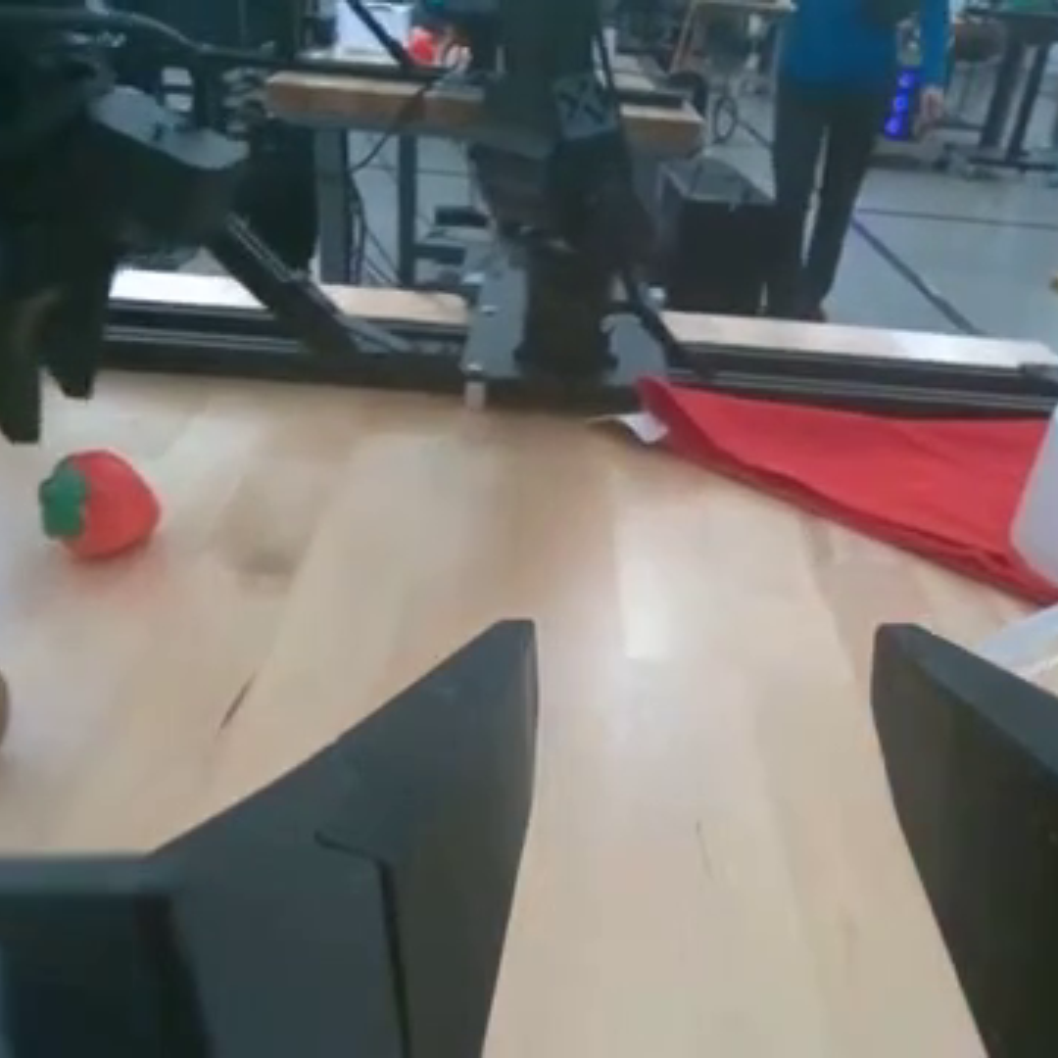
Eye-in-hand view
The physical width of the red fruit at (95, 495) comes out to four centimetres.
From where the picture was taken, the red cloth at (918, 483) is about fifty-four centimetres away.
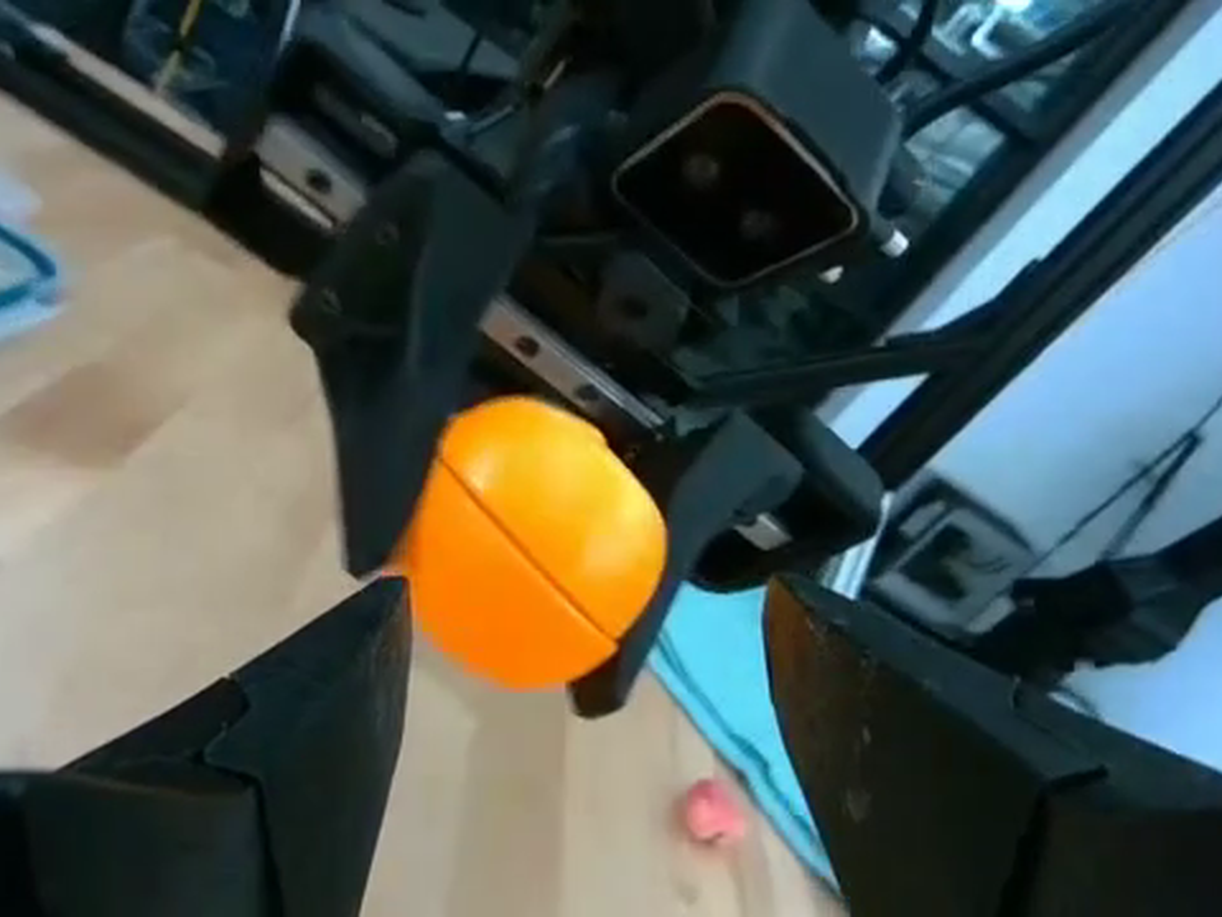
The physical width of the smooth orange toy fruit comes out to five centimetres.
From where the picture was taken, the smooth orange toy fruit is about fifteen centimetres away.
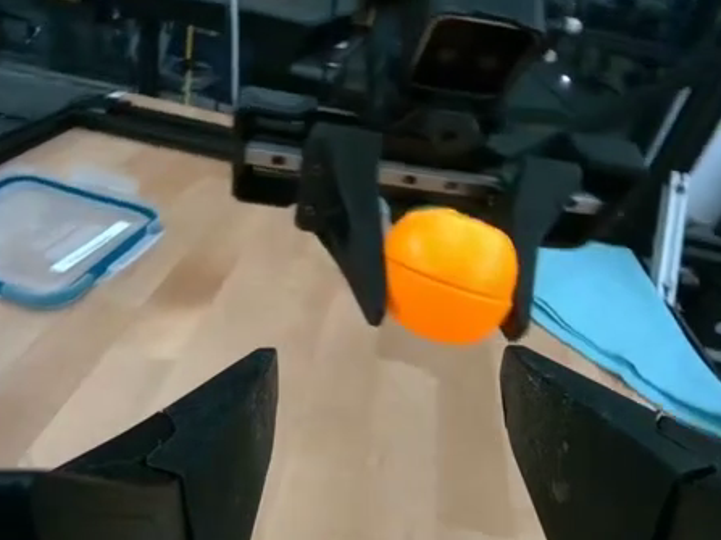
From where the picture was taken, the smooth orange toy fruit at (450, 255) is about nineteen centimetres away.
